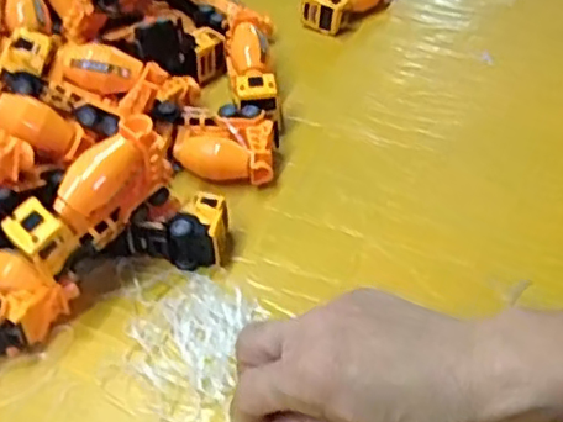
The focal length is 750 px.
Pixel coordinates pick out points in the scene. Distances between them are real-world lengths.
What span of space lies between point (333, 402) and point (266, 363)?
0.05 meters

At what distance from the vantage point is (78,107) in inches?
20.61

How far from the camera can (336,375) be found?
36.4cm

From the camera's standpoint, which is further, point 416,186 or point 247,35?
point 247,35

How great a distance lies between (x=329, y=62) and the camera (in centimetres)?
66.7

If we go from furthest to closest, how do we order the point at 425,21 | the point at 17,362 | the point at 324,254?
the point at 425,21 → the point at 324,254 → the point at 17,362

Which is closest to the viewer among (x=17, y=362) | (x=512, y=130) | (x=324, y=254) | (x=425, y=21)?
(x=17, y=362)

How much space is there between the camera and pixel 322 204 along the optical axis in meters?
0.54

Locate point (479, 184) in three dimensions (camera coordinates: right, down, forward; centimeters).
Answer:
(14.9, -2.0, 55.3)

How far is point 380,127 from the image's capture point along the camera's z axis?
59.9cm

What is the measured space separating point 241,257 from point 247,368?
0.13 m

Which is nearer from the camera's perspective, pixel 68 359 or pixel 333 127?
pixel 68 359

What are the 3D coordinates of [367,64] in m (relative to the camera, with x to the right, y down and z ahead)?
(0.076, -0.129, 0.651)

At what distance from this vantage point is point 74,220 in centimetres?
46.2

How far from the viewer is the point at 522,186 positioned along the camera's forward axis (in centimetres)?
55.1

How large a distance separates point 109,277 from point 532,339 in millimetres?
276

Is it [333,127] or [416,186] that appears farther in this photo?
[333,127]

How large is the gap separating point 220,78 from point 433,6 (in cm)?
23.8

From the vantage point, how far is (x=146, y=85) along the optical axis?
20.61 inches

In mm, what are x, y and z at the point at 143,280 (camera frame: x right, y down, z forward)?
(-88, 45, 496)

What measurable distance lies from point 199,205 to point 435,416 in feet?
0.72

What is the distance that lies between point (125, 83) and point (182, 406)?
0.740 ft

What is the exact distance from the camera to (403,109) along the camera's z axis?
2.018ft
